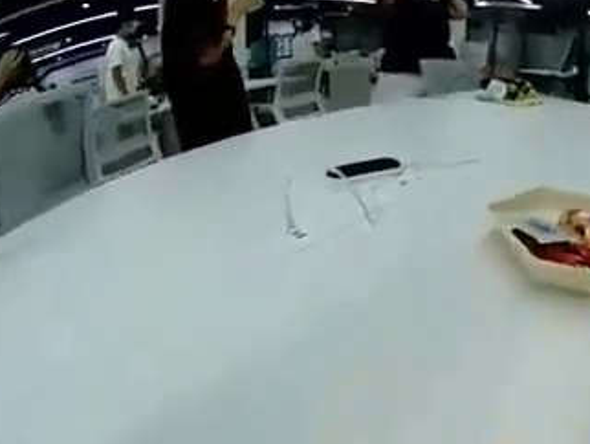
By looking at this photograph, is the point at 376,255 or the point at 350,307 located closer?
the point at 350,307

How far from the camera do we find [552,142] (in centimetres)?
72.9

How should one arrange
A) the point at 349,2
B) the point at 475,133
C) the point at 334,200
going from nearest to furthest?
the point at 334,200, the point at 475,133, the point at 349,2

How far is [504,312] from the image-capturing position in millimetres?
258

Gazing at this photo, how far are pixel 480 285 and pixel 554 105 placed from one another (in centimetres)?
145.3

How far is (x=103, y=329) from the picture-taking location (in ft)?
1.06

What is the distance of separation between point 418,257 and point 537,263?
115 millimetres

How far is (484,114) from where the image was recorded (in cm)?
102.6

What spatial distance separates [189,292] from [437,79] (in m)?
1.53

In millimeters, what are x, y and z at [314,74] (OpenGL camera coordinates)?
(99, 1215, -3060)

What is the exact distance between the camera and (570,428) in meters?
0.15

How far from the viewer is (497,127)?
871 millimetres

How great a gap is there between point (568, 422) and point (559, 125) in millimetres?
1045

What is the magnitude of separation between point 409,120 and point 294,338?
33.08 inches

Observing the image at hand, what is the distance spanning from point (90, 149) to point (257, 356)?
2575 mm

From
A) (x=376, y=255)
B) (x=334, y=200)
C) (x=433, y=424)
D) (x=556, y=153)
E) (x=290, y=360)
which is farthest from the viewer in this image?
(x=556, y=153)

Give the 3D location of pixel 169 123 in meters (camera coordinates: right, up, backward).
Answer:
(-0.932, 0.708, -2.651)

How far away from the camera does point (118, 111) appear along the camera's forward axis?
2.42 meters

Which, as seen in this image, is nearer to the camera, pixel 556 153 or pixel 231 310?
pixel 231 310

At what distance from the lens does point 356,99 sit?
466.2cm

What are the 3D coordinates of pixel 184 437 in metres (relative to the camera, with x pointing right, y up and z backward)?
(-0.077, -0.125, -0.207)

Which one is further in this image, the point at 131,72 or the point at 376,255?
the point at 131,72

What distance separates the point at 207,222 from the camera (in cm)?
49.8
